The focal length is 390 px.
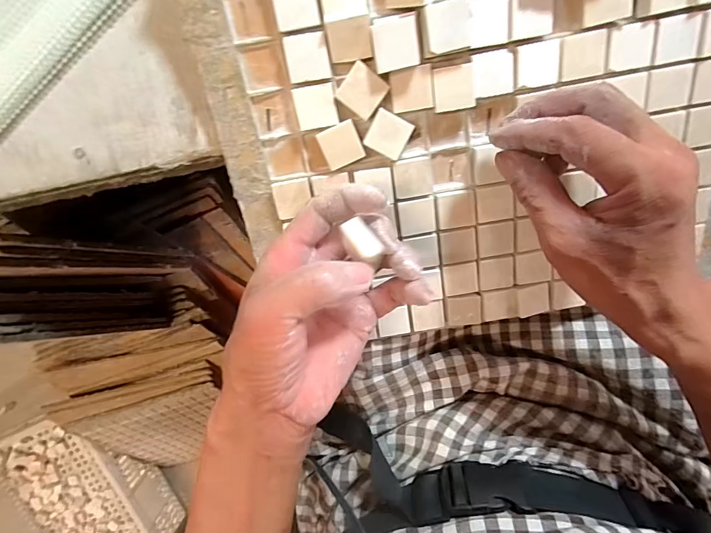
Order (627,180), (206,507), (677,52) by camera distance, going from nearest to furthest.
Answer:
(627,180) → (206,507) → (677,52)

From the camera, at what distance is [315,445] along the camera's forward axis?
366 mm

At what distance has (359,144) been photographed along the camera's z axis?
25.8 cm

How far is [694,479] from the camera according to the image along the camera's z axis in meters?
0.32

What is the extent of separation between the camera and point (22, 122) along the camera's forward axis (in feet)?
0.89

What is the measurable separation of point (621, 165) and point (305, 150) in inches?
7.17

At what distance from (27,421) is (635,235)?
1362mm

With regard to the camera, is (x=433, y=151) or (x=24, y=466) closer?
(x=433, y=151)

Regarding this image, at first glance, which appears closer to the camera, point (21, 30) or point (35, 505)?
point (21, 30)

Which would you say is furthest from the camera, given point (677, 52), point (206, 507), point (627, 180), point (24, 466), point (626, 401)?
point (24, 466)

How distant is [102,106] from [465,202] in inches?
10.21

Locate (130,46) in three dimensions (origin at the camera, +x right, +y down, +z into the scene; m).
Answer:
(-0.151, -0.148, 0.265)

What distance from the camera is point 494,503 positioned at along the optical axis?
10.55 inches

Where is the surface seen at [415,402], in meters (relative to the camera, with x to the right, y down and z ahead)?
(0.052, 0.118, 0.343)

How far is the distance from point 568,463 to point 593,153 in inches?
8.99

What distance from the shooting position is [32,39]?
0.25 m

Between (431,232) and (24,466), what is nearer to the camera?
(431,232)

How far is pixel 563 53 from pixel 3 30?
1.152 feet

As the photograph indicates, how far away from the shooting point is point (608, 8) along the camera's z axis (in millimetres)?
232

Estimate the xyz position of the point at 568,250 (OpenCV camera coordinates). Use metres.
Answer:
(0.109, -0.008, 0.203)

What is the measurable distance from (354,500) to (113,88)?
0.36m

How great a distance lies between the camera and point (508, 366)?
32.4 cm

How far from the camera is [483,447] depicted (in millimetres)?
306
